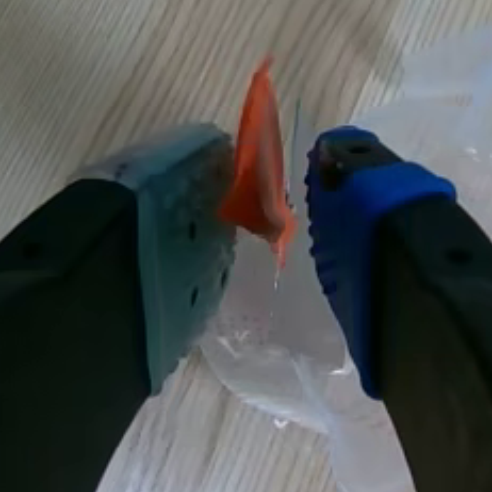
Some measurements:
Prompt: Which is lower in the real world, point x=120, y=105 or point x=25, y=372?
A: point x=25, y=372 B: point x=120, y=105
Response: B

